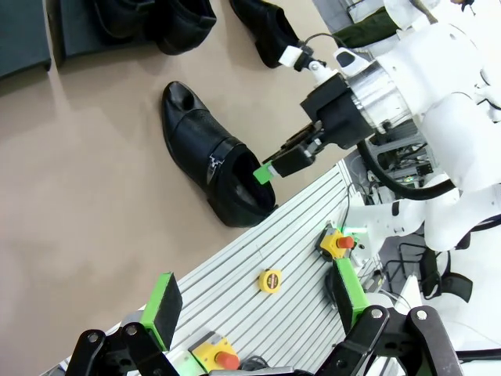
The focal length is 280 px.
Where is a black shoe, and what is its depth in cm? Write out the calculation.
Position in the image: (205, 153)
Opposite edges: (186, 175), (234, 137)
Size in pixels = √((234 − 186)² + (175 − 137)²) = 61 px
Physical size ≈ 9.9 cm
Distance from the camera = focal length × physical size ÷ size in pixels = 280 × 9.9 ÷ 61 = 45.4 cm
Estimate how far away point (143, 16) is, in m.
0.301
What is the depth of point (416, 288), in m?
1.141
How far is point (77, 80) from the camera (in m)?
0.360
